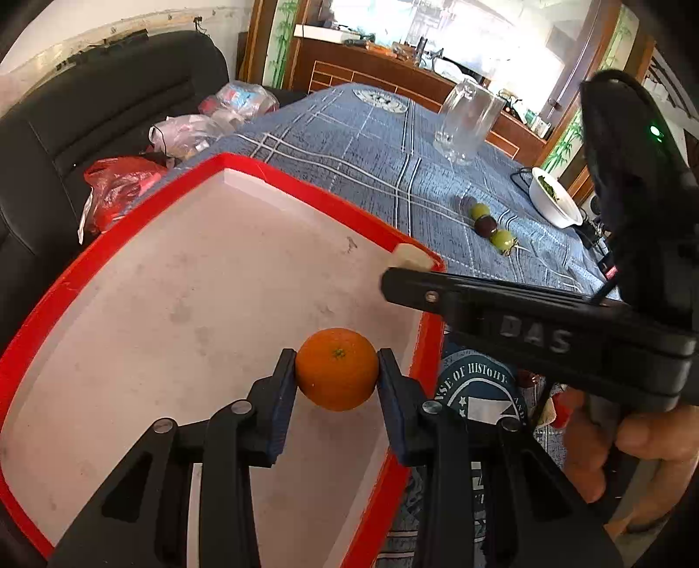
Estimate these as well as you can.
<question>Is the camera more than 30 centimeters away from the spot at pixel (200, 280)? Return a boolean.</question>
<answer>False</answer>
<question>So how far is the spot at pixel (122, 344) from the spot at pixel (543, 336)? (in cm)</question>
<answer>Roughly 17.6 centimeters.</answer>
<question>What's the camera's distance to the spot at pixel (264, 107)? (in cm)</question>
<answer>Roughly 73.9 centimeters.</answer>
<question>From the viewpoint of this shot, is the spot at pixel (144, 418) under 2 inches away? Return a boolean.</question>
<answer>False</answer>
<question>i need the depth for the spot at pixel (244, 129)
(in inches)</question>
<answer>Roughly 10.2 inches.</answer>
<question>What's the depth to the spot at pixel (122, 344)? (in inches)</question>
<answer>Roughly 4.4 inches.</answer>
